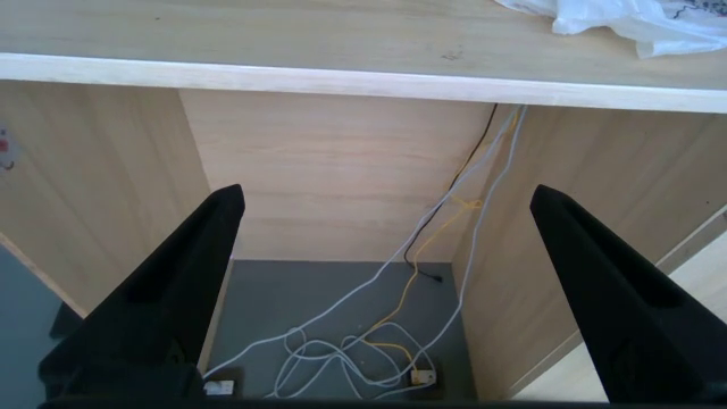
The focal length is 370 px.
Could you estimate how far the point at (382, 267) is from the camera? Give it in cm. approx. 127 centimetres
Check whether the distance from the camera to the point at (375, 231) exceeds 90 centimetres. yes
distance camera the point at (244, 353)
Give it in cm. approx. 108 centimetres
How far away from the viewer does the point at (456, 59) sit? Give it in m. approx. 0.27 metres
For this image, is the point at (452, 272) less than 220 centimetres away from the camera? yes
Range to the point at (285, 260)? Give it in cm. approx. 127 centimetres
